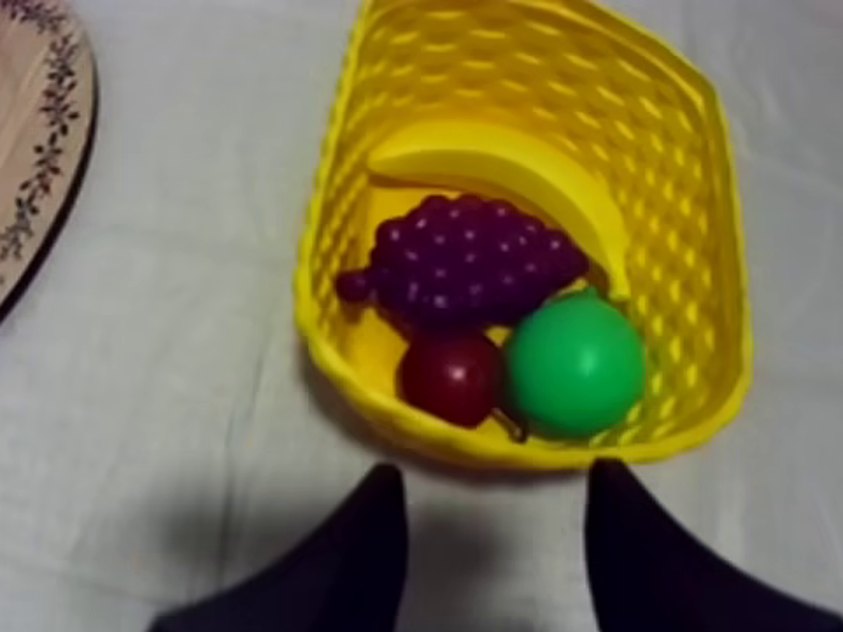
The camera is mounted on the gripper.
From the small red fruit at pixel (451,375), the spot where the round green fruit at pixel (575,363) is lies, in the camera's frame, 5.3 cm right, 0.5 cm up and 0.3 cm forward.
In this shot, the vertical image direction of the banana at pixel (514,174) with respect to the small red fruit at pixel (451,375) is up.
